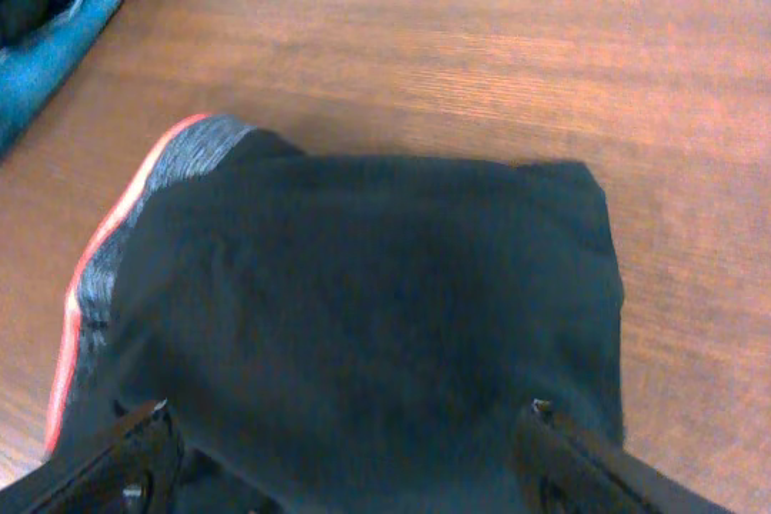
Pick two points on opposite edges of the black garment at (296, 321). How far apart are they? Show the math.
Real size ≈ 23.0 cm
Edges: (112, 321), (618, 321)
Size in pixels = 618 - 112 = 506 px
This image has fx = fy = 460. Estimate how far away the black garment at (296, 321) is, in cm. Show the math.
Distance from the camera = focal length · real size / size in pixels = 460 · 23.0 / 506 = 20.9 cm
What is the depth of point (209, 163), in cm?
24.5
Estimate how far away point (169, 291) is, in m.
0.217
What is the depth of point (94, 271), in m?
0.254
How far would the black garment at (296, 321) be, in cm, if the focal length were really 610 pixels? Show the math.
Distance from the camera = focal length · real size / size in pixels = 610 · 23.0 / 506 = 27.7 cm
